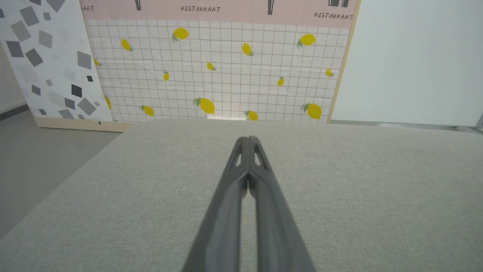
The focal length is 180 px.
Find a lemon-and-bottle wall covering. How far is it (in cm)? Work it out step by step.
Pixel: (227, 57)
Edges: (95, 61), (342, 61)
Size in pixels = 342 − 95 = 247 px
Actual size ≈ 124.1 cm
Depth = focal length × actual size ÷ size in pixels = 180 × 124.1 ÷ 247 = 90.4 cm
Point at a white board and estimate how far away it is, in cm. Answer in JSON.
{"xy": [411, 82], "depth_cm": 108.7}
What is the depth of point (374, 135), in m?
0.448
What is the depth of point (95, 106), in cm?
105.6
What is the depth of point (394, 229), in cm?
22.3
